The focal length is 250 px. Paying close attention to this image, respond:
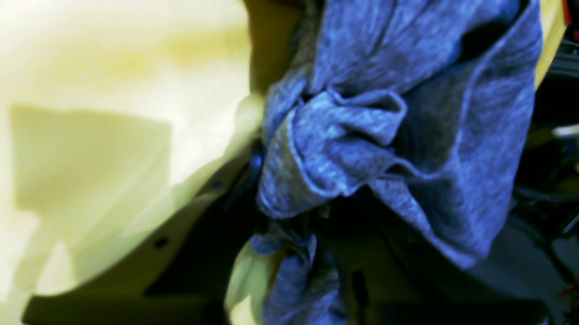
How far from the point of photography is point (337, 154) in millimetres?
87

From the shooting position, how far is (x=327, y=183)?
0.084 metres

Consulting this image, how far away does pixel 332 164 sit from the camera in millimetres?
87

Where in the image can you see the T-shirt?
[361, 136]

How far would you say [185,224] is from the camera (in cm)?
6.7

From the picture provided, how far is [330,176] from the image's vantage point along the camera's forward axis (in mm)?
85

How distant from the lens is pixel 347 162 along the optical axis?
3.37 inches

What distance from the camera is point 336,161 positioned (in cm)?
8.7
